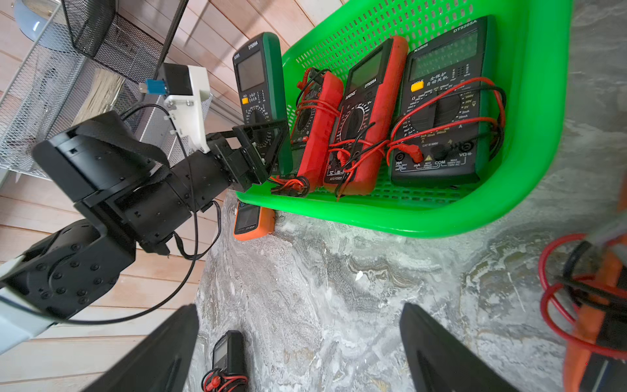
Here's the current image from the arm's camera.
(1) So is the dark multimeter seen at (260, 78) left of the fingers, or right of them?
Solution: Left
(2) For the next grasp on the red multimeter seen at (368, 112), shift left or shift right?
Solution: Right
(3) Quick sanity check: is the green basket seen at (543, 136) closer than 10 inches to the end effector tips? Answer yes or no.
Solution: Yes
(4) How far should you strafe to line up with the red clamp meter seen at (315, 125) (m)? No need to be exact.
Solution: Right by 0.02 meters
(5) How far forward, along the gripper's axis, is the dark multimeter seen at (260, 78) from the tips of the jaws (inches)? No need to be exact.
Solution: Around 8 inches
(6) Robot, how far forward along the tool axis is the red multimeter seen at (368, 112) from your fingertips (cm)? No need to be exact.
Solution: Around 22 centimeters
